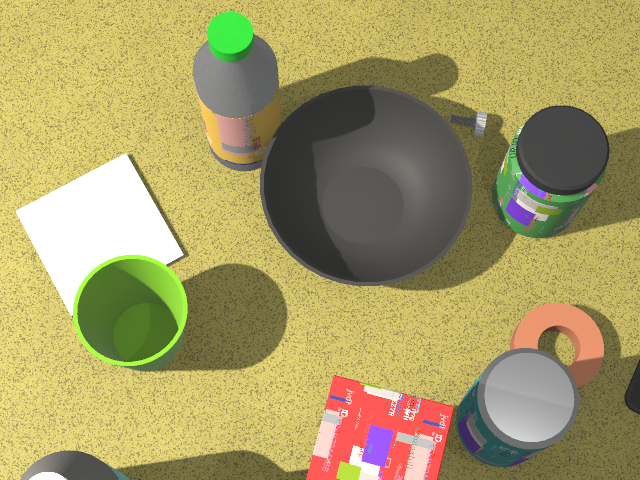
What's the camera's distance to the spot at pixel column 449, row 442? Use mm. No need to be exact. Leave out the unit.
868
i need the depth for the cup at column 131, row 313
Use mm. No need to be exact. Leave out the unit.
890
What is the Euclidean distance between the can at column 517, row 407 and the spot at pixel column 13, row 179? Use mm. No need to be exact. Leave out the unit.
435
The can at column 517, row 407 further away than the bowl at column 366, row 185? Yes or no?
no
